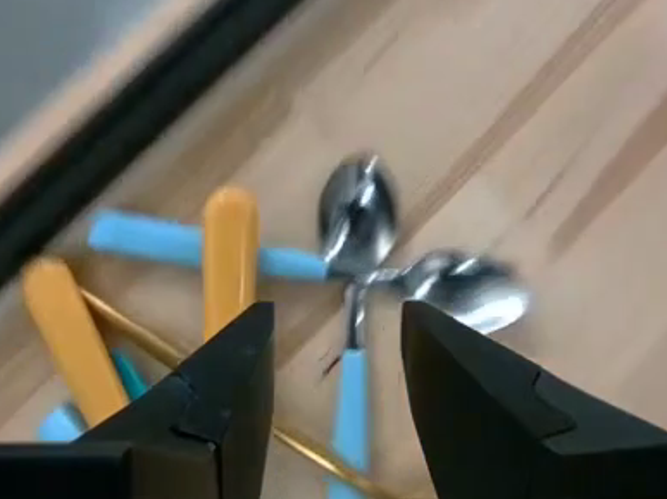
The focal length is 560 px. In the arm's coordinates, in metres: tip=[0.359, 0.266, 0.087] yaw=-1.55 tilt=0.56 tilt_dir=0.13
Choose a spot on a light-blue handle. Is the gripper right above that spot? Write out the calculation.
Light-blue handle: at (128, 234)
Where the gripper would land: (339, 337)
Gap right in the picture ≈ -0.074 m
Gap up in the picture ≈ 0.036 m
Picture right, in the arm's axes = (cos(yaw), sin(yaw)) = (cos(-1.55), sin(-1.55)) = (0.021, -1.000)
Picture up, in the arm's axes = (-sin(yaw), cos(yaw)) = (1.000, 0.021)
Move = gap right × picture right + gap up × picture up = -0.074 × (0.021, -1.000) + 0.036 × (1.000, 0.021) = (0.034, 0.075) m
Target = tip + move = (0.359, 0.266) + (0.034, 0.075) = (0.393, 0.341) m
Length of the move = √(0.034² + 0.075²) = 0.082 m
Lined up (within 0.02 m)? 0.082 ≥ 0.02, so no
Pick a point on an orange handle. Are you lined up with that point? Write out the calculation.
Orange handle: at (231, 227)
Where the gripper would land: (339, 337)
Gap right in the picture ≈ -0.036 m
Gap up in the picture ≈ 0.037 m
Picture right, in the arm's axes = (cos(yaw), sin(yaw)) = (cos(-1.55), sin(-1.55)) = (0.021, -1.000)
Picture up, in the arm's axes = (-sin(yaw), cos(yaw)) = (1.000, 0.021)
Move = gap right × picture right + gap up × picture up = -0.036 × (0.021, -1.000) + 0.037 × (1.000, 0.021) = (0.036, 0.037) m
Target = tip + move = (0.359, 0.266) + (0.036, 0.037) = (0.395, 0.303) m
Length of the move = √(0.036² + 0.037²) = 0.052 m
Lined up (within 0.02 m)? 0.052 ≥ 0.02, so no
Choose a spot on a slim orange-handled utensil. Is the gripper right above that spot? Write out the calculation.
Slim orange-handled utensil: at (52, 293)
Where the gripper would land: (339, 337)
Gap right in the picture ≈ -0.101 m
Gap up in the picture ≈ 0.015 m
Picture right, in the arm's axes = (cos(yaw), sin(yaw)) = (cos(-1.55), sin(-1.55)) = (0.021, -1.000)
Picture up, in the arm's axes = (-sin(yaw), cos(yaw)) = (1.000, 0.021)
Move = gap right × picture right + gap up × picture up = -0.101 × (0.021, -1.000) + 0.015 × (1.000, 0.021) = (0.013, 0.101) m
Target = tip + move = (0.359, 0.266) + (0.013, 0.101) = (0.372, 0.367) m
Length of the move = √(0.013² + 0.101²) = 0.102 m
Lined up (within 0.02 m)? 0.102 ≥ 0.02, so no
